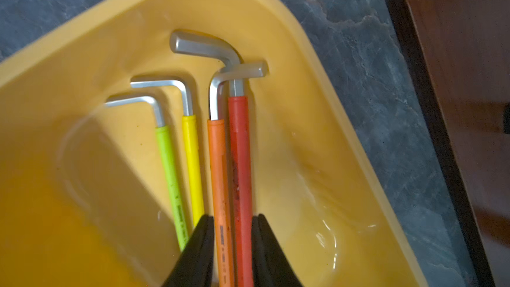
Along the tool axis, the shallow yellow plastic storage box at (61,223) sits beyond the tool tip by 0.011 meters.
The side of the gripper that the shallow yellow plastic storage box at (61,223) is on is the left.
